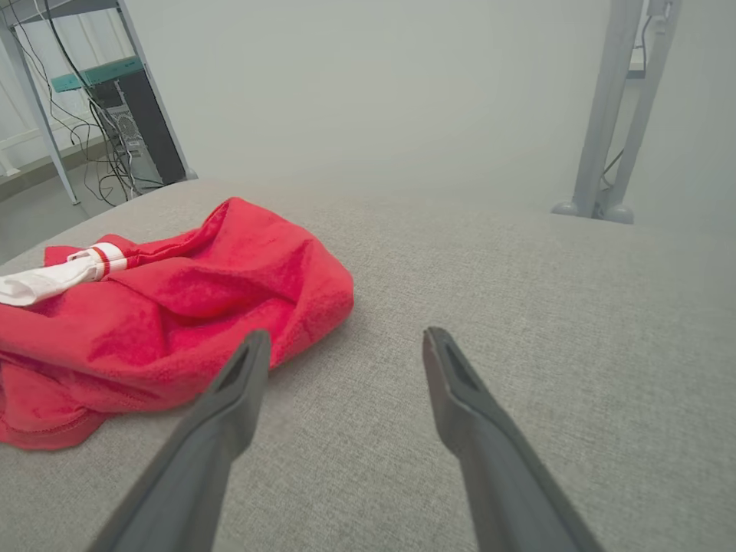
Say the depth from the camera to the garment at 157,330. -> Close to 20.2 centimetres.
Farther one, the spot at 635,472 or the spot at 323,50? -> It would be the spot at 323,50.
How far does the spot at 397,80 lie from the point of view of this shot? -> It's about 66.7 centimetres away.
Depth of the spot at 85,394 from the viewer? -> Roughly 18.8 centimetres from the viewpoint.
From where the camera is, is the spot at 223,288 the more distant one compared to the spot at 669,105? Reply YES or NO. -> NO
